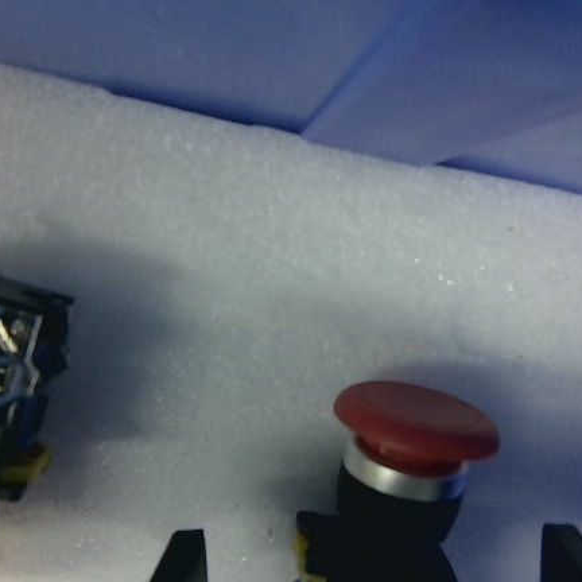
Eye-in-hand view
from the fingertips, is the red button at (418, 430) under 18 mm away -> Nope.
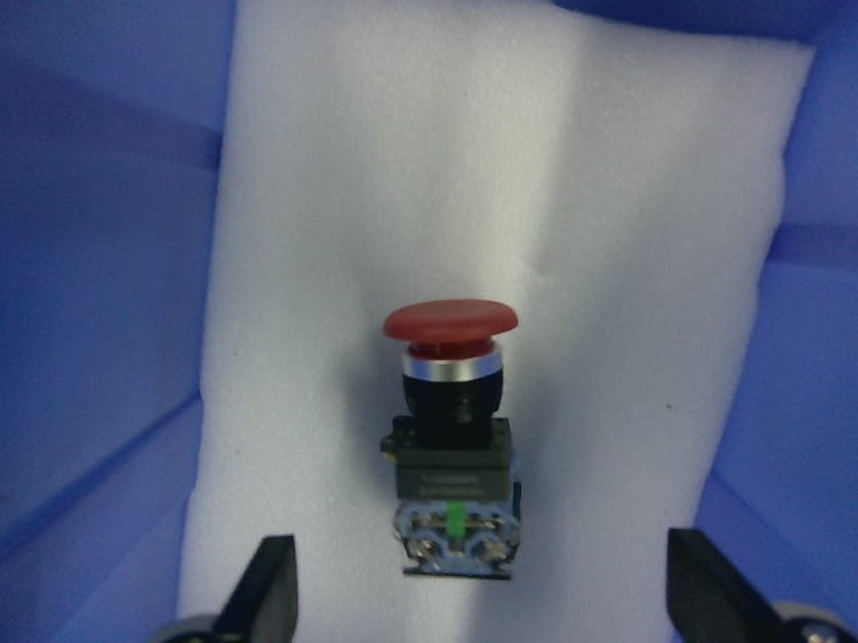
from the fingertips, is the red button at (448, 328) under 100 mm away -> Yep.
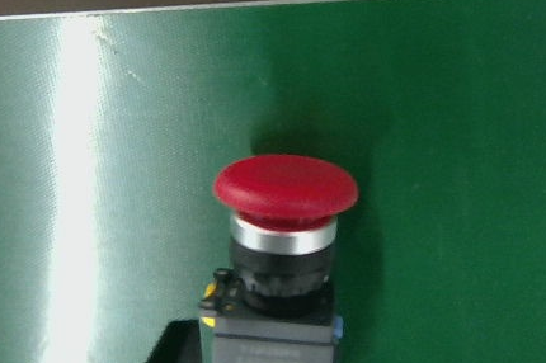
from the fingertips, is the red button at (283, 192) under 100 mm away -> Yep.
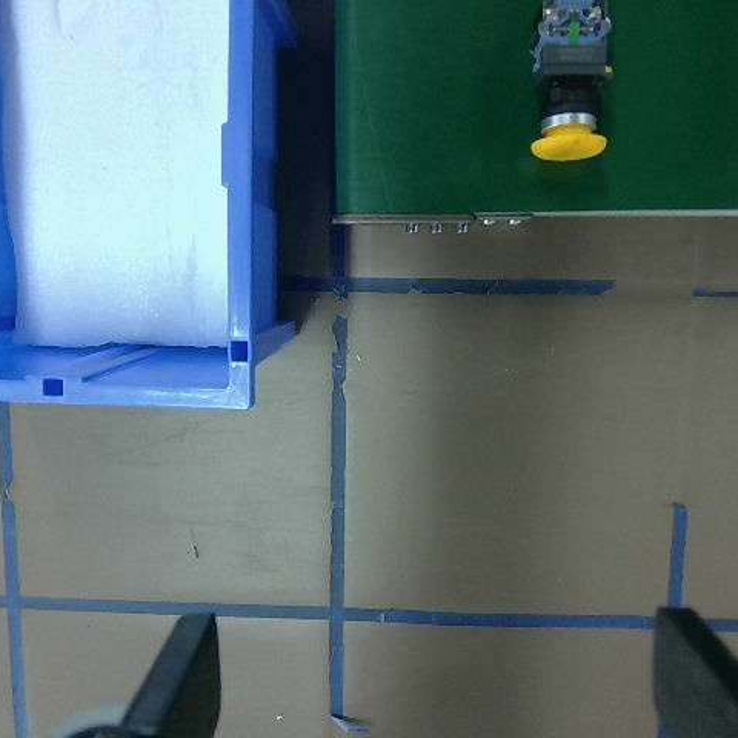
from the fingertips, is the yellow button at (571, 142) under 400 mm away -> Yep.
